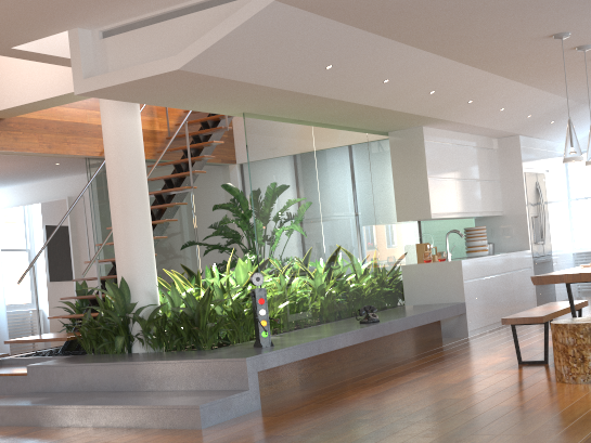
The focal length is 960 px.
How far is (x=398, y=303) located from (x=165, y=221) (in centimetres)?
274

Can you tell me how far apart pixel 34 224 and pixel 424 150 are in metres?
5.26

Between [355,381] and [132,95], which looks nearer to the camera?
[132,95]

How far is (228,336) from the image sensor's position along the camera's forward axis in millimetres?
7946

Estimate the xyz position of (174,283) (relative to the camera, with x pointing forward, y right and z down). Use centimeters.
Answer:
(980, -125, 63)

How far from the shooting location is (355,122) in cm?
958

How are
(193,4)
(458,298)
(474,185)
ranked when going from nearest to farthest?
(193,4)
(458,298)
(474,185)

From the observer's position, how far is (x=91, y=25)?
21.2 ft

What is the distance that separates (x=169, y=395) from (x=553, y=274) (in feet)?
9.56

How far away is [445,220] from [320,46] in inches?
219

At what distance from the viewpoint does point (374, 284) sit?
9.98 m

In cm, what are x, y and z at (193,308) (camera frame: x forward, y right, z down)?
(772, -82, 70)

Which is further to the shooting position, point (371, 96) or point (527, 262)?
point (527, 262)

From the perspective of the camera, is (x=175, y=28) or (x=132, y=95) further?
(x=132, y=95)

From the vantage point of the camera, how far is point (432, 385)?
275 inches

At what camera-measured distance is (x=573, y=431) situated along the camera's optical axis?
195 inches

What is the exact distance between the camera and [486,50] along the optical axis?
8047mm

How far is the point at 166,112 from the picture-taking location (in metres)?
11.0

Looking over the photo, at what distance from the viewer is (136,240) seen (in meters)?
7.77

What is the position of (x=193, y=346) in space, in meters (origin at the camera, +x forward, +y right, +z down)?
(8.24, -0.88, 1.08)

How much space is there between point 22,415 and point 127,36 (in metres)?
2.77

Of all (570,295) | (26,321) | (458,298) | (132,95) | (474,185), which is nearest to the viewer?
(132,95)

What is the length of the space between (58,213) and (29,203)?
524 millimetres
